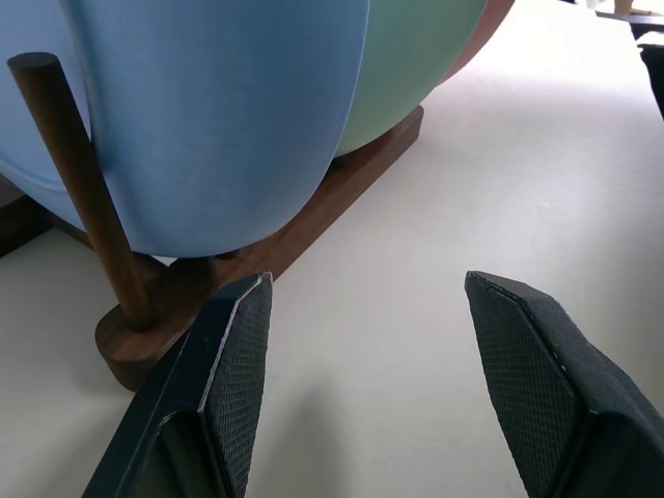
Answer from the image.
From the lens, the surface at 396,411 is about 13.0 cm away.
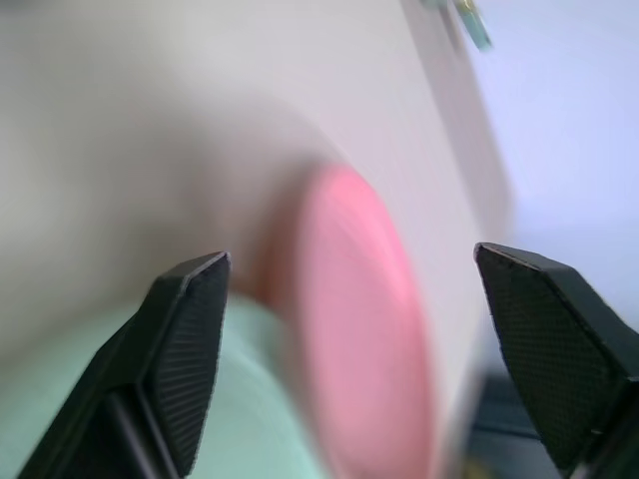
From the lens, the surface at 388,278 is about 27.7 cm away.
